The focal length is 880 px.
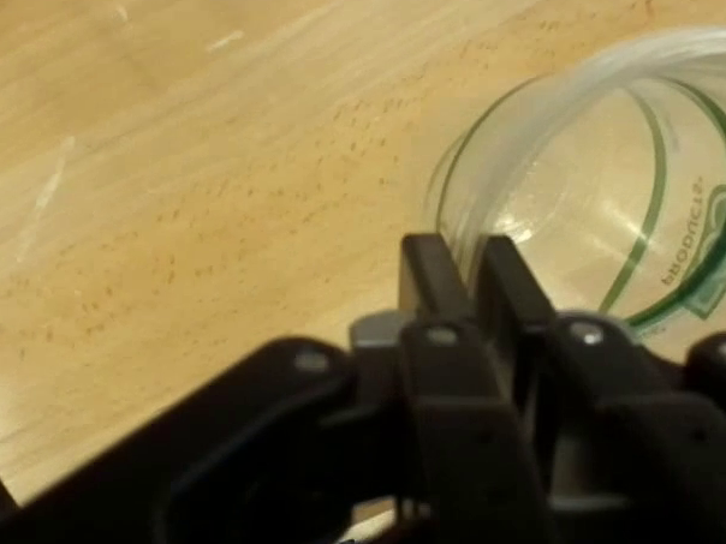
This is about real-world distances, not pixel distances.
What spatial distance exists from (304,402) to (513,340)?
43mm

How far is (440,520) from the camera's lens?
84 mm

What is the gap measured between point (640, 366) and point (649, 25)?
0.328 m

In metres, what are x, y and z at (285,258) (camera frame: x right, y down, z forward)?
(-0.036, -0.006, 0.404)

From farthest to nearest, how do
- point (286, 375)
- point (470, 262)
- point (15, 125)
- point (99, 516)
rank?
1. point (15, 125)
2. point (470, 262)
3. point (286, 375)
4. point (99, 516)

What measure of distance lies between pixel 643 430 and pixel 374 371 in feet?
0.132

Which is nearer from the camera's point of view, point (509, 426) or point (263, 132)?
point (509, 426)

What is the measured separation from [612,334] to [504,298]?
2.0 centimetres

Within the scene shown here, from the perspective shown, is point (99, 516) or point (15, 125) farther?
point (15, 125)

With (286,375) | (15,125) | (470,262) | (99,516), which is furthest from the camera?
(15,125)

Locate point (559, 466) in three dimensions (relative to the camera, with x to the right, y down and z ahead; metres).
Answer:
(0.027, 0.027, 0.125)

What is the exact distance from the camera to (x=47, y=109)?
0.377 metres

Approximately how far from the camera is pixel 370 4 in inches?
15.25

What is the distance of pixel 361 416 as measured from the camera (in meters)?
0.120

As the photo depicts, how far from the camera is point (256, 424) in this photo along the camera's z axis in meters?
0.104

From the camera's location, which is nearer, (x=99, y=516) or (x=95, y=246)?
(x=99, y=516)

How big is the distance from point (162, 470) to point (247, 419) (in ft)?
0.042

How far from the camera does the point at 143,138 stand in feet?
1.262

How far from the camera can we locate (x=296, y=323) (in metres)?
0.411

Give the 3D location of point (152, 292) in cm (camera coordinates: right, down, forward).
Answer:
(-9.6, 0.9, 39.9)

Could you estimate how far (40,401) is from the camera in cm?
40.3

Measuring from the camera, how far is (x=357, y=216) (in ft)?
1.329

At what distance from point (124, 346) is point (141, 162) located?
0.085m
